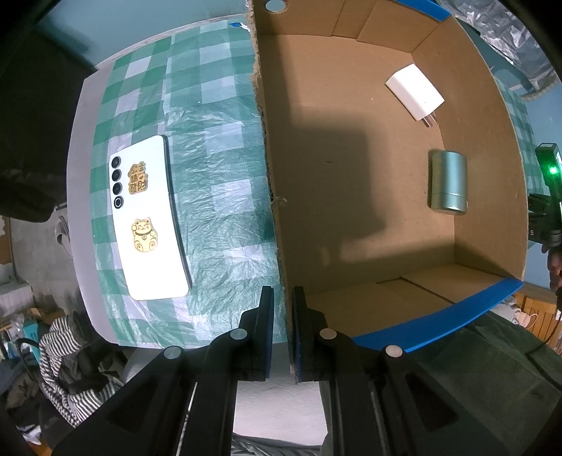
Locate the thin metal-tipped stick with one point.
thin metal-tipped stick not visible

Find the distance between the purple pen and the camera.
purple pen not found

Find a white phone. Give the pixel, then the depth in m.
(147, 218), 0.177 metres

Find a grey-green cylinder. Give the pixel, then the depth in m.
(448, 182), 0.162 metres

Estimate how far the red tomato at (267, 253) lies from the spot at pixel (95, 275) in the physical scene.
not in this picture

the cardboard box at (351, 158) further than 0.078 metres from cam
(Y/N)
Y

